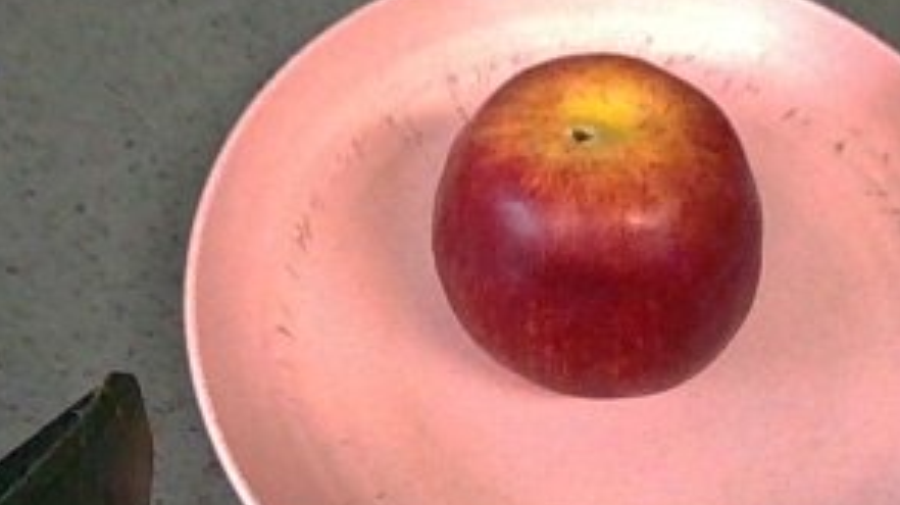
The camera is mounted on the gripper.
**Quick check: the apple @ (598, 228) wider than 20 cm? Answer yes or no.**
No

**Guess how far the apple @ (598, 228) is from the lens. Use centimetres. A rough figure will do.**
27 cm

